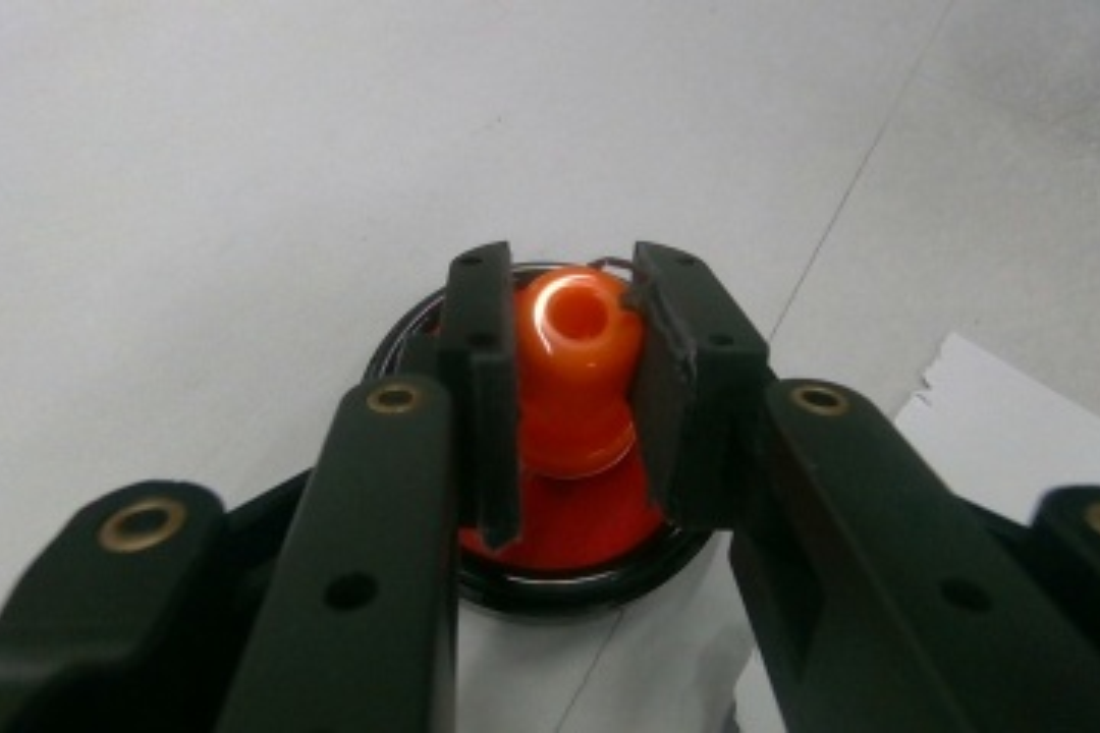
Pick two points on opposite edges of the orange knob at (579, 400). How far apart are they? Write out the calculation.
True span ≈ 3.2 cm
Endpoints: (579, 267), (579, 474)
Span in the image = 474 - 267 = 207 px
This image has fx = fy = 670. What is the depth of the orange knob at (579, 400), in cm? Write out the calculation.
Distance from the camera = focal length * true span / span in the image = 670 * 3.2 / 207 = 10.4 cm
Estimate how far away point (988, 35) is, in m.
0.195
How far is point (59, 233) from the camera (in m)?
0.153
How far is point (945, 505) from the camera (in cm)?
5.8
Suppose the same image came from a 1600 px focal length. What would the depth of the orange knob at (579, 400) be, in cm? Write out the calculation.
Distance from the camera = focal length * true span / span in the image = 1600 * 3.2 / 207 = 24.7 cm
